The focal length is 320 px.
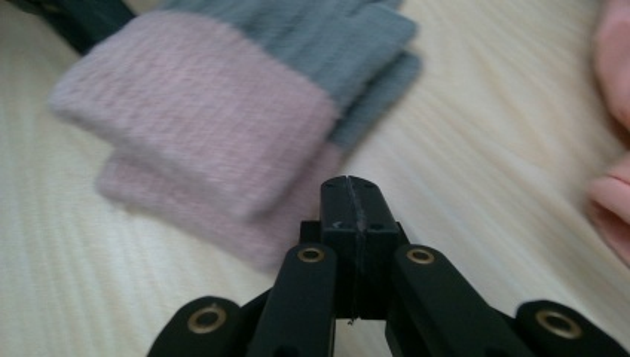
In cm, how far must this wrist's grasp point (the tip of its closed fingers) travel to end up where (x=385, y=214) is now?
3.4

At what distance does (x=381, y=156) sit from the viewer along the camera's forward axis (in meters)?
0.136

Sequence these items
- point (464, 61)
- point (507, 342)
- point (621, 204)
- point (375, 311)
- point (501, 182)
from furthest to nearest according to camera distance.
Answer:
1. point (464, 61)
2. point (501, 182)
3. point (621, 204)
4. point (375, 311)
5. point (507, 342)

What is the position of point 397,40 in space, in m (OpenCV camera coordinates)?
(0.038, -0.063, 0.149)

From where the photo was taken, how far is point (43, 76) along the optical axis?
15.3 centimetres

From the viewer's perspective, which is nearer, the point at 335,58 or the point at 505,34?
the point at 335,58

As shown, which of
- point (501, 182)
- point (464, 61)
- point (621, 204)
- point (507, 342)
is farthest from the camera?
point (464, 61)

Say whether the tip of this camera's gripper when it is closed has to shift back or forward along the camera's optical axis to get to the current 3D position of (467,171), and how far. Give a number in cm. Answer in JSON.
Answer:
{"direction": "forward", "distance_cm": 2.0}

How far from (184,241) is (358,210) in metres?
0.074

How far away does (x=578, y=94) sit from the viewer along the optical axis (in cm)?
14.7

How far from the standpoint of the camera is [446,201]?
0.419ft

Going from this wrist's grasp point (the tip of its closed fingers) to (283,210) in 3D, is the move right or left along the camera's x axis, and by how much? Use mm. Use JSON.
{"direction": "left", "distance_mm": 18}

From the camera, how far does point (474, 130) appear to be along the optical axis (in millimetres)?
140

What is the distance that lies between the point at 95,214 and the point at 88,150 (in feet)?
0.099

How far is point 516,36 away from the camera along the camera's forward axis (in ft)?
0.527

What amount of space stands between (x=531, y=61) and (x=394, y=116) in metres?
0.076

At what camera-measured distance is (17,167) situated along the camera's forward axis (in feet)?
0.443

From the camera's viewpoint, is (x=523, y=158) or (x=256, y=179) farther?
(x=523, y=158)

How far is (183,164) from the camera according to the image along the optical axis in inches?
4.01

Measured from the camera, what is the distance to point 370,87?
145 millimetres

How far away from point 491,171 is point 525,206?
0.71 inches

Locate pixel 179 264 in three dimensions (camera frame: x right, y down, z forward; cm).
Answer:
(-5.0, 3.2, 11.9)

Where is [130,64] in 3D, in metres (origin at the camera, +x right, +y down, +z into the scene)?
(-0.061, -0.037, 0.106)

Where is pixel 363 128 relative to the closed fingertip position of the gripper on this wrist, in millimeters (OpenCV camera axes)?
(12, -28, 26)

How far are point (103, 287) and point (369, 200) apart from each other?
4.00 inches

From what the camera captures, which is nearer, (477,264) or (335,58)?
(477,264)

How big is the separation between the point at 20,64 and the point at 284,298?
0.611ft
